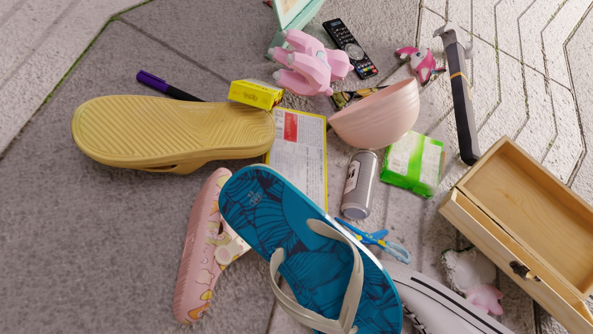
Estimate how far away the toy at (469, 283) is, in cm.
61.7
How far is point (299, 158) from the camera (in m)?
0.608
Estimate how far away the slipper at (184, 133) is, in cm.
58.2
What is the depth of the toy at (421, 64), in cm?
84.4
